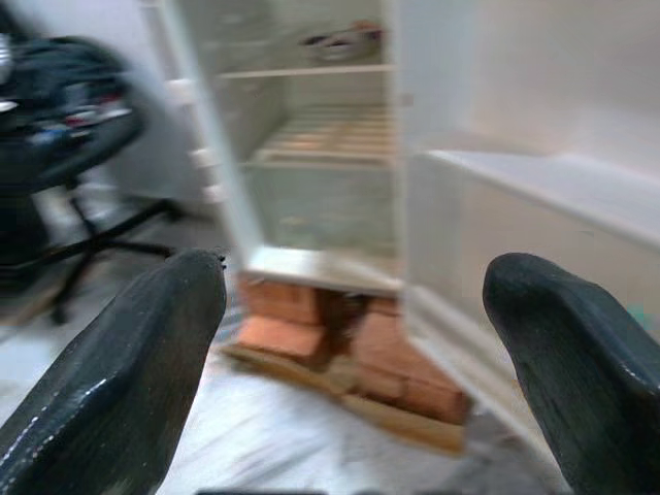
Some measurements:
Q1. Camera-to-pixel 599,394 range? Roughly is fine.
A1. 6 centimeters

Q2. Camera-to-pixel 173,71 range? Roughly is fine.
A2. 72 centimeters

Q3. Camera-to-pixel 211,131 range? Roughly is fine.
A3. 80 centimeters

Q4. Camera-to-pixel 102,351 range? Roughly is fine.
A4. 6 centimeters

